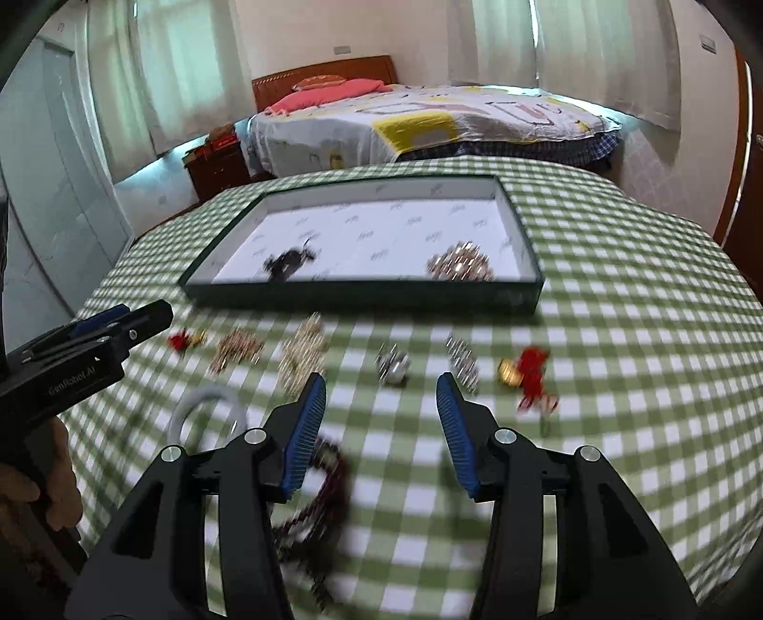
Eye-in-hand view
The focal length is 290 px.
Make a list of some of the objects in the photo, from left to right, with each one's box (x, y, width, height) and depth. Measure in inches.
1. silver ring: [167, 383, 80, 62]; 7.3 in
2. green jewelry tray: [178, 175, 367, 140]; 12.0 in
3. wooden nightstand: [185, 141, 68, 62]; 70.4 in
4. bed: [247, 56, 373, 121]; 22.4 in
5. black hair clip: [264, 238, 53, 44]; 10.8 in
6. brown beaded bracelet: [273, 437, 77, 174]; 4.5 in

